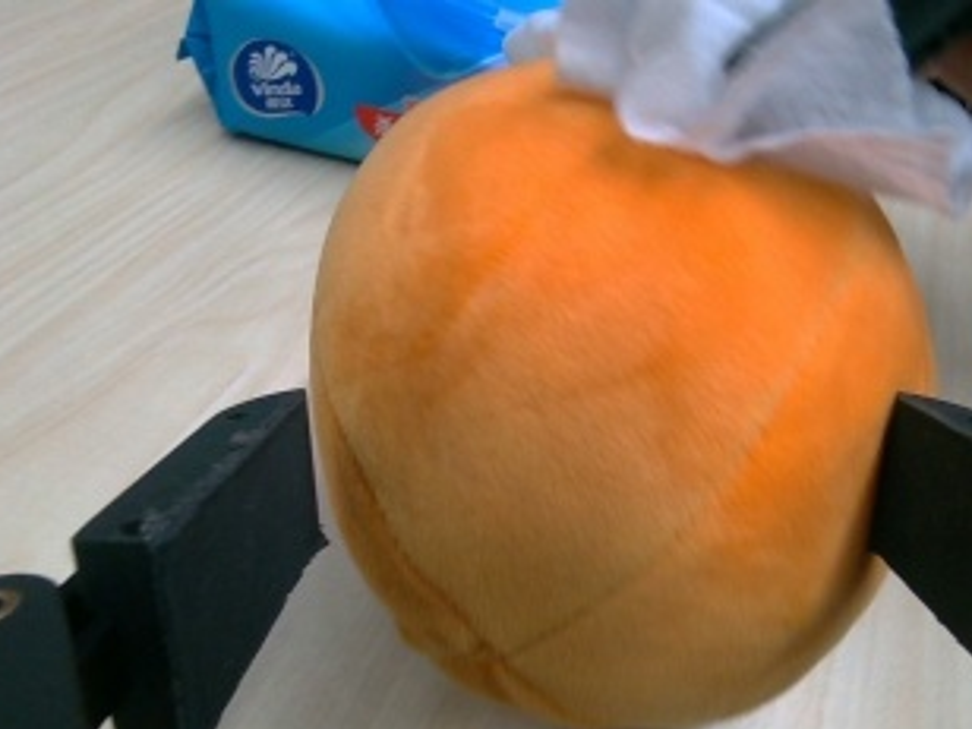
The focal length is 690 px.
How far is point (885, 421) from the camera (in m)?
0.09
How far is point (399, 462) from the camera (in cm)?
9.0
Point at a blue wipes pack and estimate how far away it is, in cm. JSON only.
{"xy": [317, 67], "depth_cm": 24.1}
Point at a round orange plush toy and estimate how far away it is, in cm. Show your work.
Pixel: (620, 351)
Edges: (316, 296), (867, 524)
Span in pixels = √((867 − 316)² + (524 − 296)²) = 596 px
Actual span ≈ 7.6 cm
Distance = focal length × actual span / span in pixels = 690 × 7.6 / 596 = 8.8 cm
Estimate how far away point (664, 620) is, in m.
0.09
